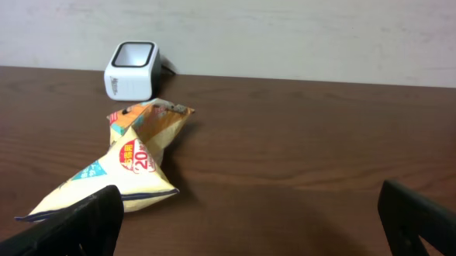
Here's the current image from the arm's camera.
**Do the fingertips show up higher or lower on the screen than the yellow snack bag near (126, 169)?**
lower

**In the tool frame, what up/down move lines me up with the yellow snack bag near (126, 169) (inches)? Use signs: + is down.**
2.7

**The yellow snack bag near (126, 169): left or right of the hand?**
left

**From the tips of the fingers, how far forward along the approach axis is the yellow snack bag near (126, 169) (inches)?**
4.5

